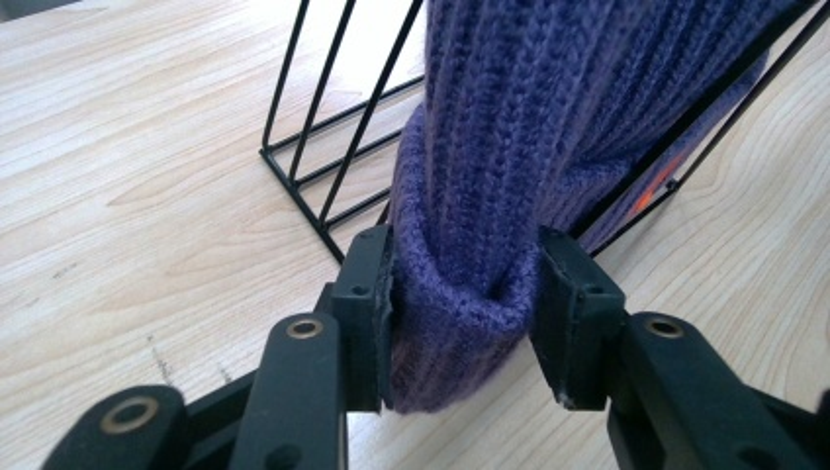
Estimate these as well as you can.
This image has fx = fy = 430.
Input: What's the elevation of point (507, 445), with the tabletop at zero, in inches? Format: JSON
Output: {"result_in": 0.0}
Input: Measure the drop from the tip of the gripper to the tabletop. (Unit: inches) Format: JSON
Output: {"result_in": 3.7}
